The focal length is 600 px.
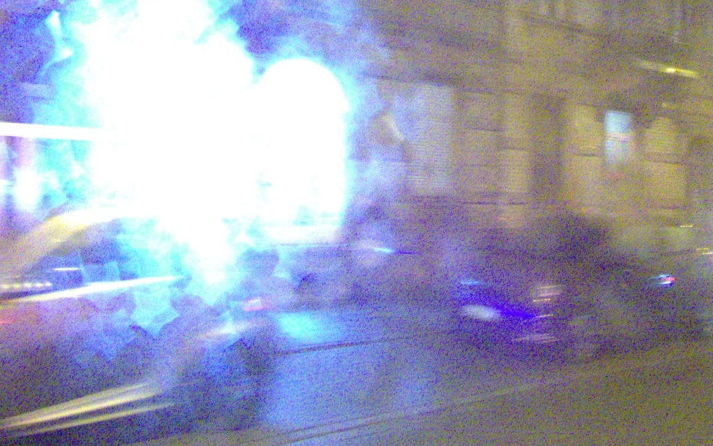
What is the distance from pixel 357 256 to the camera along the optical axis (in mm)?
8368

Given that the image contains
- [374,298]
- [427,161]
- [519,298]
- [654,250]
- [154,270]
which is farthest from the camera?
[427,161]

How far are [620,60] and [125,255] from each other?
38.0ft

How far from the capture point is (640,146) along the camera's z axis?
14.7 metres

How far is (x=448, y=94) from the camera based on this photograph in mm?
11676

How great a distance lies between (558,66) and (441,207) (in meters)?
4.34

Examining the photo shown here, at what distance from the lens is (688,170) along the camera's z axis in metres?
16.4

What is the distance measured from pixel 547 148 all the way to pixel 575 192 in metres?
1.13

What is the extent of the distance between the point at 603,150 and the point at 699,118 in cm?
333

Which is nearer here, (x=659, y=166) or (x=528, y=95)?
(x=528, y=95)

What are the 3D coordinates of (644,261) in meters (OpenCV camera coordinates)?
(3.17, 0.40, 6.85)

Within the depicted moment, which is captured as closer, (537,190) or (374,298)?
(374,298)

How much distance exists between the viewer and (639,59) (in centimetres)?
1301

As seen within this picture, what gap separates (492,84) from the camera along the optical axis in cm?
1183

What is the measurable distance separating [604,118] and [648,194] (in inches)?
116

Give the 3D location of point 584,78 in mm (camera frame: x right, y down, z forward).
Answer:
(5033, -3091, 13518)

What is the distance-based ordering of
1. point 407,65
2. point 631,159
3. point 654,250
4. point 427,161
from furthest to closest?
point 631,159
point 427,161
point 407,65
point 654,250

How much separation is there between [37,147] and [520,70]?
9.19m

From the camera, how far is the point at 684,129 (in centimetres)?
1577

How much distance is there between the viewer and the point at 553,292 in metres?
6.14

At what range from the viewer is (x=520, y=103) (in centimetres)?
1238

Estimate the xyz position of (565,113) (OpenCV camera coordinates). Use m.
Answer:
(4.54, -2.30, 13.27)

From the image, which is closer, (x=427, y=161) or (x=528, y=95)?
(x=427, y=161)
